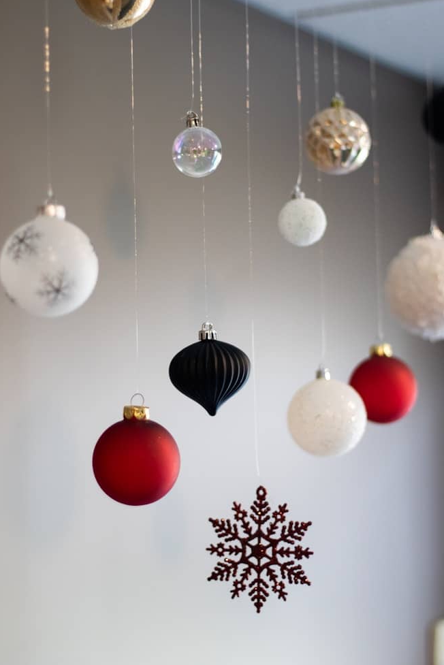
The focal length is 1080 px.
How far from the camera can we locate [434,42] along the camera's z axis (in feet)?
11.8

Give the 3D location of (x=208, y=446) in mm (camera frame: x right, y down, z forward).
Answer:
(-38, 308, 2939)

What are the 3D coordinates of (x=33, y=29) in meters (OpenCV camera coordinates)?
(-0.43, -0.68, 2.43)

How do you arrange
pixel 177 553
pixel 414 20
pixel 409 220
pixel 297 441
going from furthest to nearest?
pixel 409 220
pixel 414 20
pixel 177 553
pixel 297 441

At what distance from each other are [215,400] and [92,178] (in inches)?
31.1

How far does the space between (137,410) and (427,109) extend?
1784 millimetres

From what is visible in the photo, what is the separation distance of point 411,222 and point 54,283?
2.57m

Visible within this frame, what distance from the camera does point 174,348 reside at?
2840mm

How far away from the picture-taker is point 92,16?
181cm

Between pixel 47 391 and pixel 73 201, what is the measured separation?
1.47 feet

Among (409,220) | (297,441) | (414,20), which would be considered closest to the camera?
(297,441)

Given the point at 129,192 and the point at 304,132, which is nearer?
the point at 129,192

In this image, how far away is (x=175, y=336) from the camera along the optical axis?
9.35ft

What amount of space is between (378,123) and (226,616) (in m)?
1.81

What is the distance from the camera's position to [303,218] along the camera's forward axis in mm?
2432

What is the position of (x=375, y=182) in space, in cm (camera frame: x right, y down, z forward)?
(53, -52, 376)

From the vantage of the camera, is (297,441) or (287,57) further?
(287,57)

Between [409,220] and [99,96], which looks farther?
[409,220]

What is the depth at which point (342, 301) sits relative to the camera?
3.55 metres

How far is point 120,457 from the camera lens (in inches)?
74.2

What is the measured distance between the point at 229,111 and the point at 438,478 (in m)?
1.72

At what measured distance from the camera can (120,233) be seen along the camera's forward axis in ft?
8.76

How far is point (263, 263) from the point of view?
3182 mm
